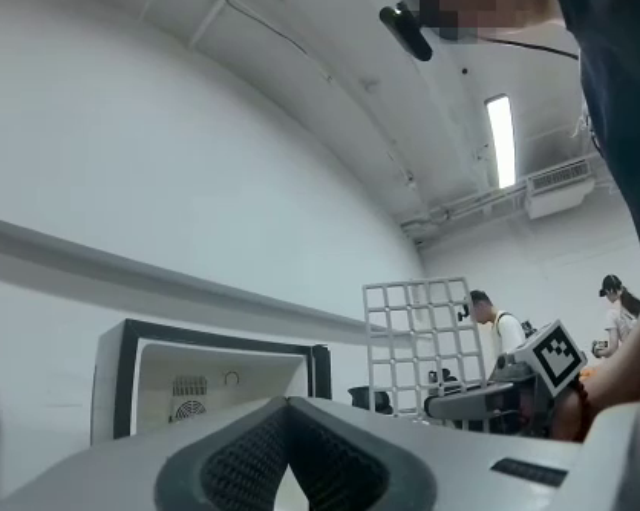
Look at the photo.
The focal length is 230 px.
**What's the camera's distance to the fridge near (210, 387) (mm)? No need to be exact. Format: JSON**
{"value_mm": 445}

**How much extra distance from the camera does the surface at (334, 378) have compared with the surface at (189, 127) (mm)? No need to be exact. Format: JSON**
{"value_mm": 375}

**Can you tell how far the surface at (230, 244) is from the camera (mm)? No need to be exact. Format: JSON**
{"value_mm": 937}

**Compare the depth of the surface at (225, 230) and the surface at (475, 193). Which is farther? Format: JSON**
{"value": "surface at (475, 193)"}

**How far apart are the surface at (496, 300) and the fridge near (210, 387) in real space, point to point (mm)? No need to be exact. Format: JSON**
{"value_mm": 3580}

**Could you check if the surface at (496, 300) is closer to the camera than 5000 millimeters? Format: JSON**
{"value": true}

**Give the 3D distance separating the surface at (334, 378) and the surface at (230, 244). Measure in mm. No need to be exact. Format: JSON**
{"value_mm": 1029}

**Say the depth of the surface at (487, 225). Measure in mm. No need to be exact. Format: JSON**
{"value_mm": 3238}

